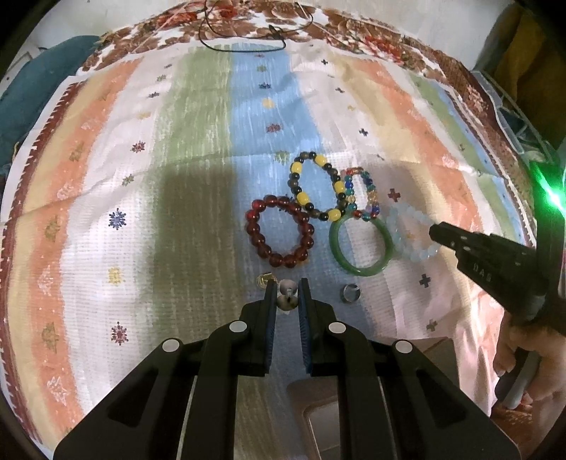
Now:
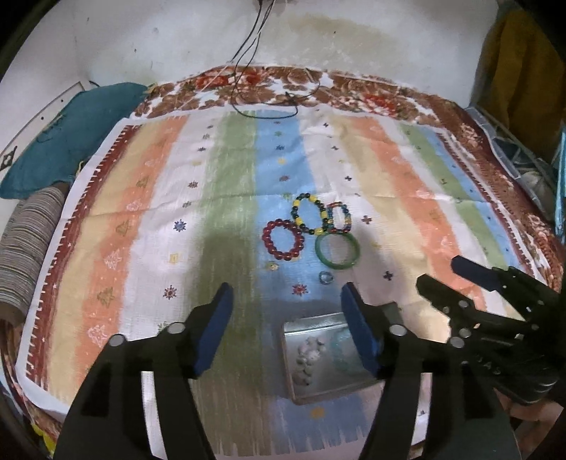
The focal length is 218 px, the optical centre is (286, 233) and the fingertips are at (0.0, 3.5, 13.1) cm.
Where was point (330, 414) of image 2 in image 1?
out of view
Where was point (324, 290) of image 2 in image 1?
[348, 313]
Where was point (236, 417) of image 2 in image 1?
out of view
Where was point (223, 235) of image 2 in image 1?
[183, 230]
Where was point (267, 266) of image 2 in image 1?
[257, 281]
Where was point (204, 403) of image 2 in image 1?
out of view
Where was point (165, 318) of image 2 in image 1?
[122, 375]
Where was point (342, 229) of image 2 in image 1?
[367, 209]
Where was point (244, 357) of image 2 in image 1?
[245, 423]
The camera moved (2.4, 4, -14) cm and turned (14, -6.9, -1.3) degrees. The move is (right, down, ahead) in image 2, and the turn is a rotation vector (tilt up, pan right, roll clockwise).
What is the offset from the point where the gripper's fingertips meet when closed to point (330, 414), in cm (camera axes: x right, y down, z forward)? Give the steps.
Match in image 1: out of view, so can't triangulate
Depth by eye: about 19.4 cm
Right of the camera: about 5.4 cm
Down from the camera: about 22.2 cm
From the fingertips = (right, down, depth) - fingertips = (5.4, 22.2, 19.4) - (0.0, 3.5, 13.1) = (5.4, 18.7, 6.3) cm
Between the fingers? no
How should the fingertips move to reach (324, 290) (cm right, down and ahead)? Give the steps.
Match in image 1: (348, 313)
Lens distortion: small
Without the rotation = (348, 313) rotated by (-14, 6.9, 1.3) degrees = (386, 389)
Disparity in y = 389 - 290 = 99 px
Pixels from centre = 389 - 233 = 156 px
Depth = (focal length * move down - pixels from centre * move ahead) / disparity = (218 * 4 - 156 * (-14)) / 99 = (872 - (-2184)) / 99 = 3056 / 99 = 30.9 cm
Right of the camera: about 5.5 cm
Down from the camera: about 8.3 cm
From the fingertips = (right, down, depth) - fingertips = (5.5, 8.3, 30.9) - (0.0, 3.5, 13.1) = (5.5, 4.8, 17.8) cm
Between the fingers? no
